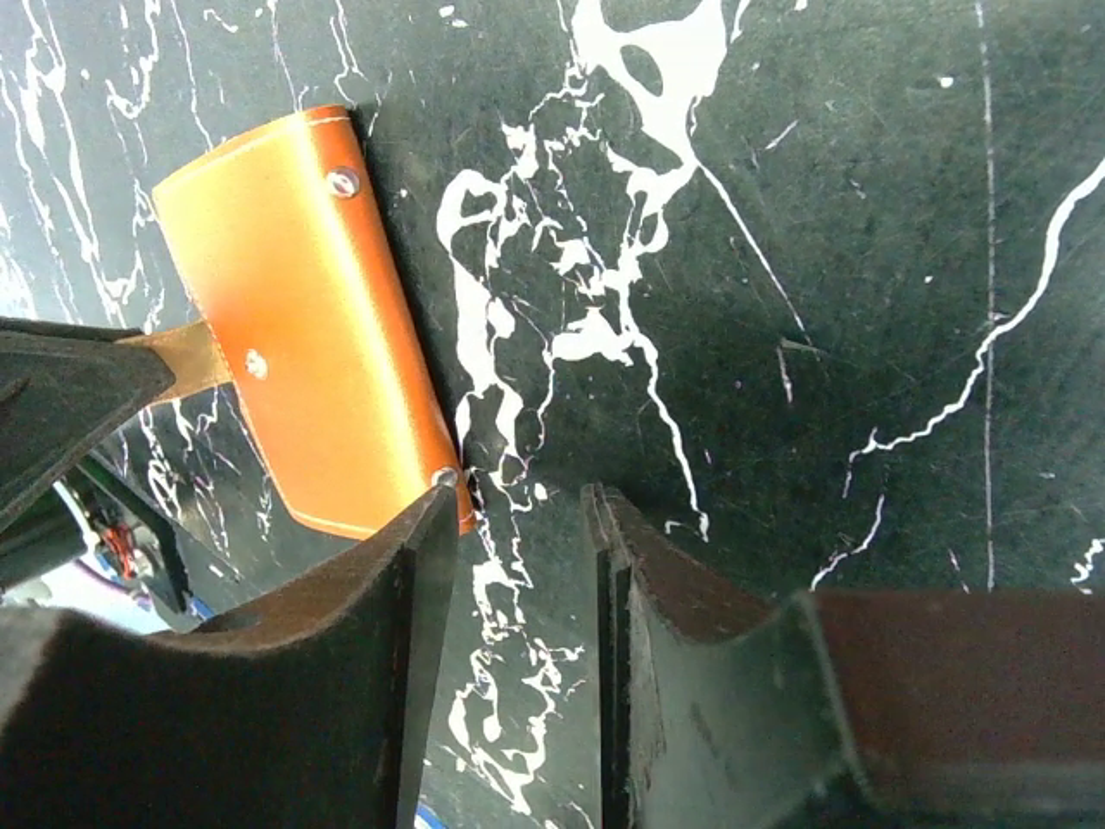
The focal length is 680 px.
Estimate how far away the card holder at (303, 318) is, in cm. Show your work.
Actual size ≈ 10.7 cm
Opposite edges: (218, 147), (340, 536)
Apparent size = √((340 - 218)² + (536 - 147)²) = 408 px
Depth = focal length · actual size / apparent size = 680 · 10.7 / 408 = 17.8 cm
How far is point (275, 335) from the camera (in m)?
0.174
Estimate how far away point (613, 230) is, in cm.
12.3
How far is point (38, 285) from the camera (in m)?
0.320
